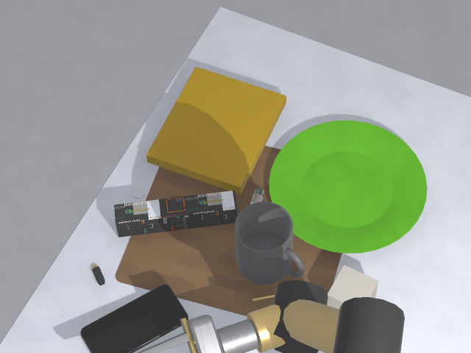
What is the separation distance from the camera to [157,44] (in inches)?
117.09

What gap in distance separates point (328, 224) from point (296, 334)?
12.51 inches

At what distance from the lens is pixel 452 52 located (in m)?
2.935

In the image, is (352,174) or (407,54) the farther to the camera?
(407,54)

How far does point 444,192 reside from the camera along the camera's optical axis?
6.374ft

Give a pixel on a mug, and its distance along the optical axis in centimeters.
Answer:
(266, 235), 190.1 centimeters

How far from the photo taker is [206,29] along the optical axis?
2147 mm

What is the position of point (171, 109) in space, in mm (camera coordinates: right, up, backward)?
(-111, 116, -2019)

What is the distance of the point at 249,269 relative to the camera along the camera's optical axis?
1828 mm

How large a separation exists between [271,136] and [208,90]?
0.458ft

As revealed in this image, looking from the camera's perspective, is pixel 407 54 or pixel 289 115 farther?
pixel 407 54

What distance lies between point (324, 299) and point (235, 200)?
253mm

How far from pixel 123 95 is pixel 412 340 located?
4.280ft

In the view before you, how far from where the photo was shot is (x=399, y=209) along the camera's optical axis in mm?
1914

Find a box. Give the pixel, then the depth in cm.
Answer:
[176,213], 188.0 cm

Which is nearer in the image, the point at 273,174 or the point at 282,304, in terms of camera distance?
the point at 282,304

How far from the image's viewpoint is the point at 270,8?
3030 mm

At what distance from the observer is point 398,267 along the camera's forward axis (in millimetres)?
1869

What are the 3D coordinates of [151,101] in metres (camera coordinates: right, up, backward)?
(-0.207, 0.187, -2.877)
